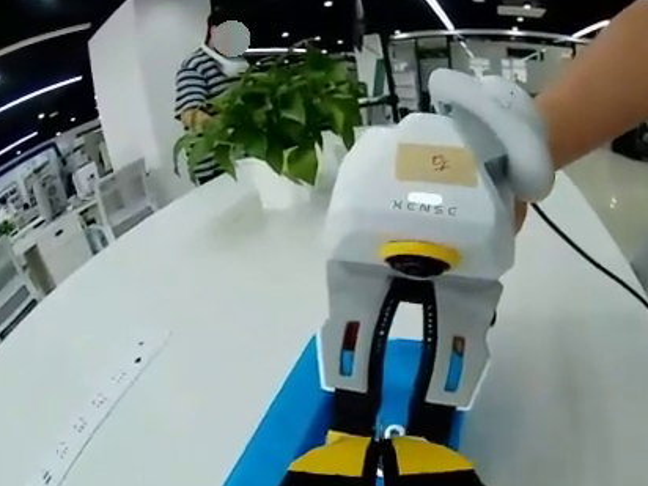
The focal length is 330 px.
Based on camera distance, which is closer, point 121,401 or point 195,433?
point 195,433

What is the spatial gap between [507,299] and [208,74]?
61.27 inches

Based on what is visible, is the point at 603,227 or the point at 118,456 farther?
the point at 603,227

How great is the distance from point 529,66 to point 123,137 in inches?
240.52

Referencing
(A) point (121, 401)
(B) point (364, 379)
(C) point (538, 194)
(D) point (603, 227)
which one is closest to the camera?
(C) point (538, 194)

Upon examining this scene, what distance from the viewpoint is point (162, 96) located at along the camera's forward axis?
2.612 m

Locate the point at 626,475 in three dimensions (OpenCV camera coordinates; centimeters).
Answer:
(20.1, 15.4, 11.0)

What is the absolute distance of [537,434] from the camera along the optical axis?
172 mm

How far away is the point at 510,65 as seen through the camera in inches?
183.76

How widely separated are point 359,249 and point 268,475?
0.553 ft

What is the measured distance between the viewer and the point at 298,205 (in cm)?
71.1

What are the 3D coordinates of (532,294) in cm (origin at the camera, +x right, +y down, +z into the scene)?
(22.6, 5.2, 30.9)

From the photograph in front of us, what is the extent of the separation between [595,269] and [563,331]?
0.142 metres

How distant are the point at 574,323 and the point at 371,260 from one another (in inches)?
10.85

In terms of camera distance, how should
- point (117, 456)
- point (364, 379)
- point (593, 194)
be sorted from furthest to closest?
point (593, 194) → point (117, 456) → point (364, 379)

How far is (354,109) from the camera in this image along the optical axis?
0.601 meters

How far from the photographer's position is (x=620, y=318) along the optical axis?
0.238 meters

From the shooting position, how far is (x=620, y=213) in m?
2.000

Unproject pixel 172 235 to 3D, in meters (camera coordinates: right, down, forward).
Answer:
(-0.367, -0.028, 0.745)

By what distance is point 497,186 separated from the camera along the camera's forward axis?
4.22 inches

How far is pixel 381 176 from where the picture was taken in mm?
100

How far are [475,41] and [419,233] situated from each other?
652.2cm

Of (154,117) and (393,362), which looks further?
(154,117)
